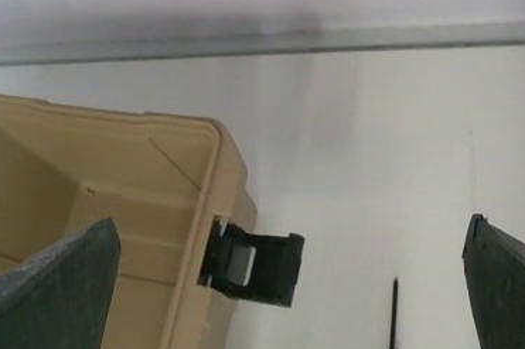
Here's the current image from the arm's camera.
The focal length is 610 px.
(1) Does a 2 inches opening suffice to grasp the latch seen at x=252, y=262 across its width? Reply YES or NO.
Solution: NO
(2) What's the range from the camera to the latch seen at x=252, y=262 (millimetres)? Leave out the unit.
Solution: 450
